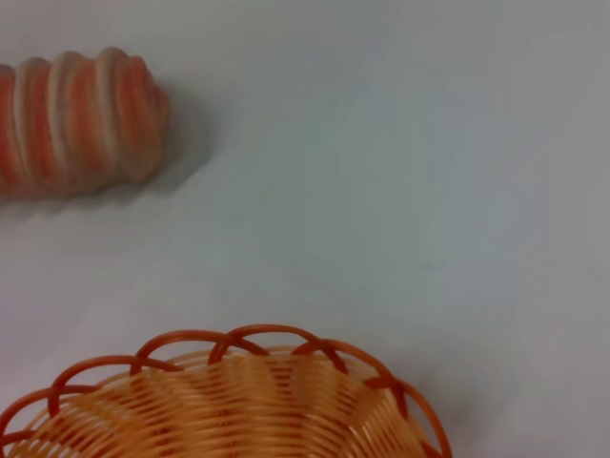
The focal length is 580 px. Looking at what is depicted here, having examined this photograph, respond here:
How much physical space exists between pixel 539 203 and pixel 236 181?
13.0 centimetres

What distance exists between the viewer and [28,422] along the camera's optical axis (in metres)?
0.239

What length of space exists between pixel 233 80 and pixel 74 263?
0.114m

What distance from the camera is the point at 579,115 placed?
247 millimetres

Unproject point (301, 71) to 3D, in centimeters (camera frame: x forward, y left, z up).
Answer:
(27.8, 0.5, 7.7)

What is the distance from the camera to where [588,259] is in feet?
0.741

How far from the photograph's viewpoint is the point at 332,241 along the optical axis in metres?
0.245

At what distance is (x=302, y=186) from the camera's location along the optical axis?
25.7 centimetres

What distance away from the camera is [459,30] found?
27.1cm

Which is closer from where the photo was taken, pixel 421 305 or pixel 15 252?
pixel 421 305

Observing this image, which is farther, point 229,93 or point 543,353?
point 229,93

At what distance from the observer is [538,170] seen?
0.792 feet

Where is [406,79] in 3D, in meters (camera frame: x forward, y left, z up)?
(0.267, -0.044, 0.069)

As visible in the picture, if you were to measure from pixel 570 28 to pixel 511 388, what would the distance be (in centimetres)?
16.2

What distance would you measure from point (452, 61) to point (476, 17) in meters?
0.026

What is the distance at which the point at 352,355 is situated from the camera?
0.218m
